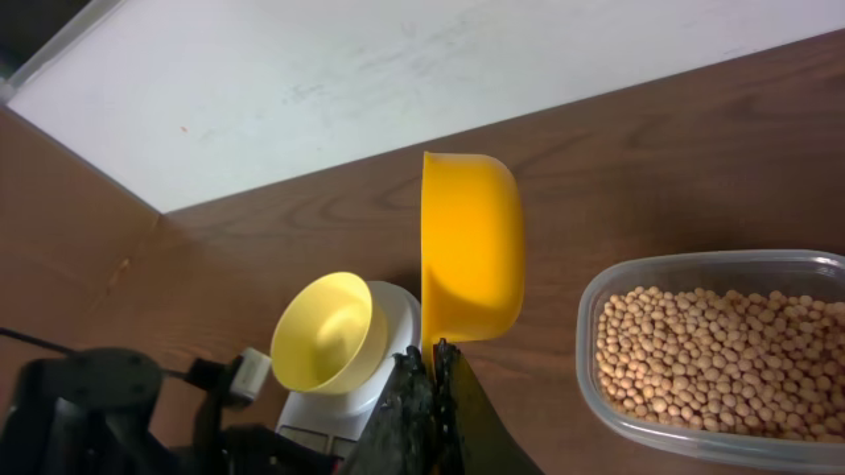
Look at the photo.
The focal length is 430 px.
Please, the length of the scoop at (473, 239)?
A: 4.7 cm
B: 2.5 cm
-> A
What gripper opening do I need for the scoop at (473, 239)?
A: 1.4 cm
B: 4.6 cm
C: 2.5 cm
D: 8.2 cm
-> C
Which one is deeper in the image, the bowl at (330, 335) or the scoop at (473, 239)?
A: the scoop
B: the bowl
-> B
